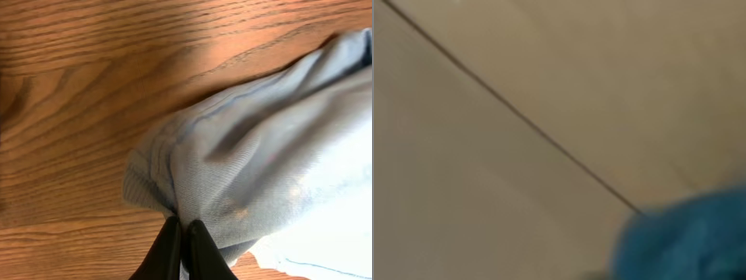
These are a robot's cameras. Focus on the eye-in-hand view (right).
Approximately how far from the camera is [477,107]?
60.6 centimetres

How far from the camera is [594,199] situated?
28.12 inches

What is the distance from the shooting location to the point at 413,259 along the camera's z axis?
1.964 feet

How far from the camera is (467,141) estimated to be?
0.606 meters

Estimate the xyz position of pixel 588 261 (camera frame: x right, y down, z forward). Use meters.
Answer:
(0.036, 0.136, 0.730)

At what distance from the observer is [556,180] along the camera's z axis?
677 mm

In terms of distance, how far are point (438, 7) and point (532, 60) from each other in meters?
0.083

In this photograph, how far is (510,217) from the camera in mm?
651

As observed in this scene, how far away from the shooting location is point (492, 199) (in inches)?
25.05

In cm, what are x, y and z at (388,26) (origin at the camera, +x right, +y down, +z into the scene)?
(-14.1, -9.6, 54.4)

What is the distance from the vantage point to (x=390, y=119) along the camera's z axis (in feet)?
1.836

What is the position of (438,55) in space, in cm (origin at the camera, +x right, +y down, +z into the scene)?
(-10.5, -7.6, 57.2)

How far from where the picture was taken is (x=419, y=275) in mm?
604
